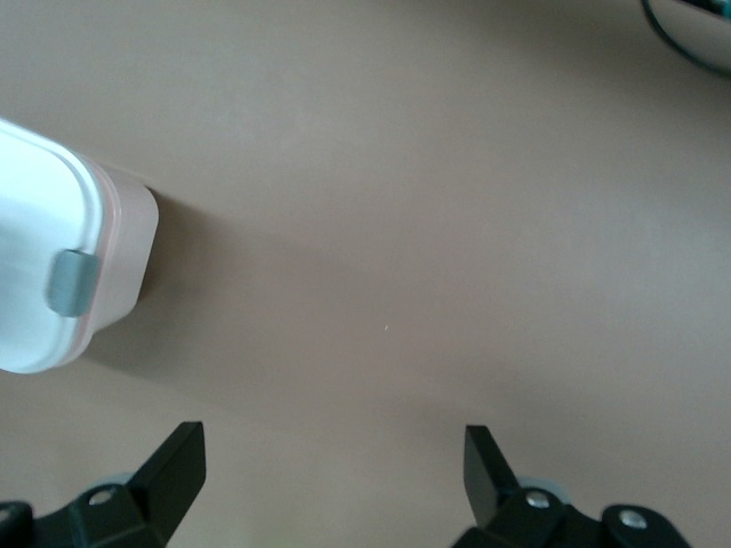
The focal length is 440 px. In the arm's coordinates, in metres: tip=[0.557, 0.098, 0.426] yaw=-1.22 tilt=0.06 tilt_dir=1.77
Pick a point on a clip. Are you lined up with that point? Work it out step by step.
Clip: pixel (69, 282)
Where the gripper would land: (377, 286)
Offset right in the picture ≈ -0.311 m
Offset up in the picture ≈ 0.027 m
Picture right, in the arm's axes = (cos(yaw), sin(yaw)) = (cos(-1.22), sin(-1.22)) = (0.344, -0.939)
Picture up, in the arm's axes = (-sin(yaw), cos(yaw)) = (0.939, 0.344)
Move = offset right × picture right + offset up × picture up = -0.311 × (0.344, -0.939) + 0.027 × (0.939, 0.344) = (-0.082, 0.301) m
Goal = tip + move = (0.557, 0.098) + (-0.082, 0.301) = (0.475, 0.399) m
Length of the move = √((-0.082)² + 0.301²) = 0.312 m
Lined up (within 0.02 m)? 0.312 ≥ 0.02, so no
